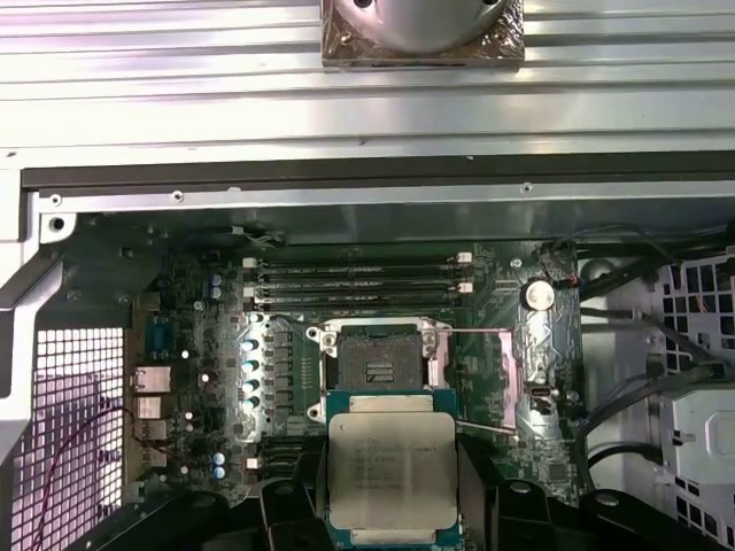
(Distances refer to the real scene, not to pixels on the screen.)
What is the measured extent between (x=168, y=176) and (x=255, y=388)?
0.181 meters

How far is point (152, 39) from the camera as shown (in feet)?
1.205

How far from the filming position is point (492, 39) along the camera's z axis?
352 millimetres

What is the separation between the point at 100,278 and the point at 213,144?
6.64 inches

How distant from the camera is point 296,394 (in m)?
0.321

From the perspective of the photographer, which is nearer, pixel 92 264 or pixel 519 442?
pixel 92 264

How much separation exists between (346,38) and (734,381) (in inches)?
13.65

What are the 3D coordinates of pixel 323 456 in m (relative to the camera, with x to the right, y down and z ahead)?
(-0.013, 0.055, 0.142)

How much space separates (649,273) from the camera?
1.092ft

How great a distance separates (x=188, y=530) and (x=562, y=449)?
0.288 meters

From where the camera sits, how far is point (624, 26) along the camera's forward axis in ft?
1.185

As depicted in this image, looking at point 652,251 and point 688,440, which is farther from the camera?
point 652,251

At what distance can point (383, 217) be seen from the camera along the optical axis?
0.840 ft

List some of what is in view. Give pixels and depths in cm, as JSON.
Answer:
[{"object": "cpu cover", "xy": [505, 385], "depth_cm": 31.9}]

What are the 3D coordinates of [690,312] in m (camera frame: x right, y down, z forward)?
(0.216, 0.021, 0.299)

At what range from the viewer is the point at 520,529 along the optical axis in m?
0.095

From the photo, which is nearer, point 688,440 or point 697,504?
point 688,440

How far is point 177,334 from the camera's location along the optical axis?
0.326 m
